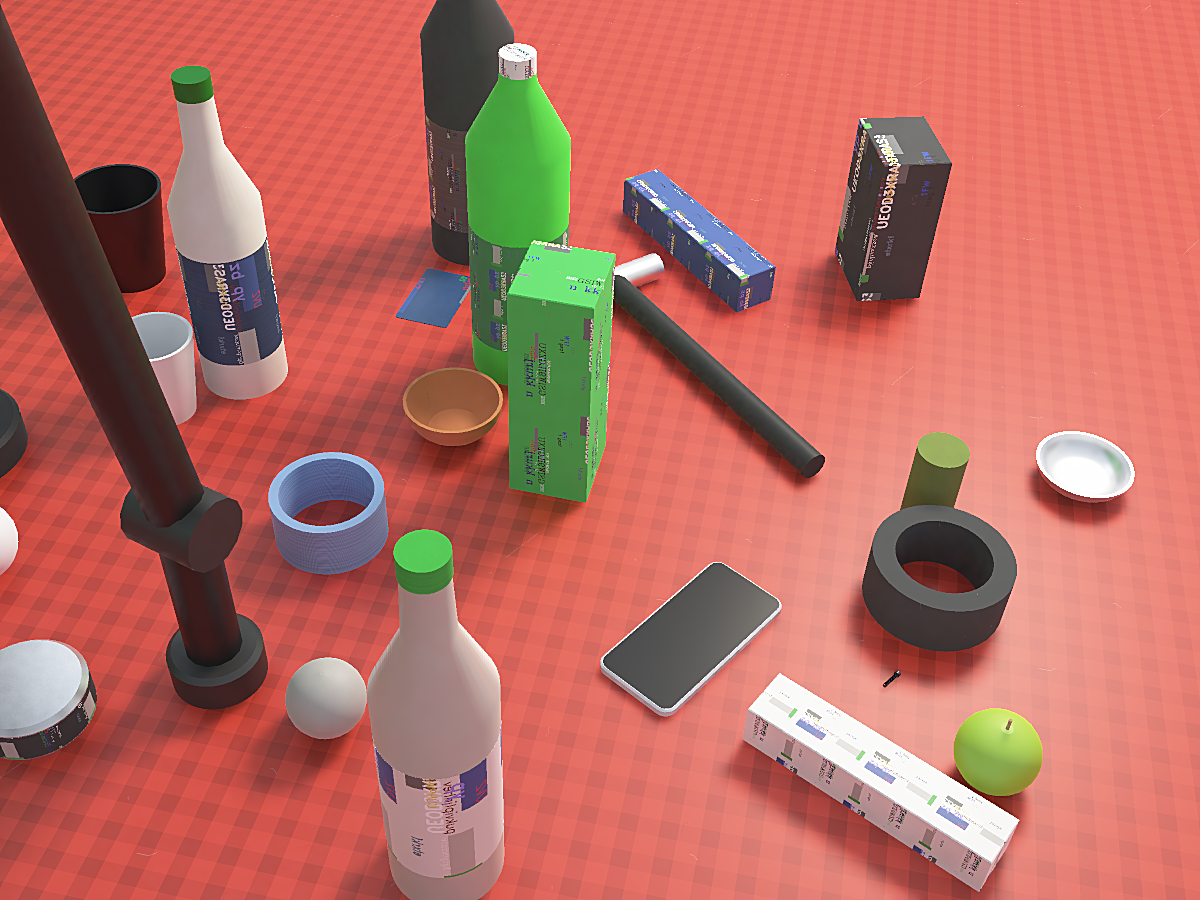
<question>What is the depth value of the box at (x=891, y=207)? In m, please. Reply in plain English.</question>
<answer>The distance between the lens and the box at (x=891, y=207) is 1.293 m.</answer>
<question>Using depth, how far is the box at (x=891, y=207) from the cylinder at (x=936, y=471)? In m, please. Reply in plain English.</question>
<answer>Taking depth into account, the box at (x=891, y=207) and the cylinder at (x=936, y=471) are 0.322 m apart.</answer>
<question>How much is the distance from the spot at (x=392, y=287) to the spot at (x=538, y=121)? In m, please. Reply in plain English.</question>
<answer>The vector from the spot at (x=392, y=287) to the spot at (x=538, y=121) has a length of 0.327 m.</answer>
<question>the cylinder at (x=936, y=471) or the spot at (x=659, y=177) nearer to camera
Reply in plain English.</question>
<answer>Of the cylinder at (x=936, y=471) and the spot at (x=659, y=177), the lower depth value goes to the cylinder at (x=936, y=471).</answer>
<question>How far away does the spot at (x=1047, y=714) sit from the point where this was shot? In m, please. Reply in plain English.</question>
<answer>The distance between the lens and the spot at (x=1047, y=714) is 1.004 m.</answer>
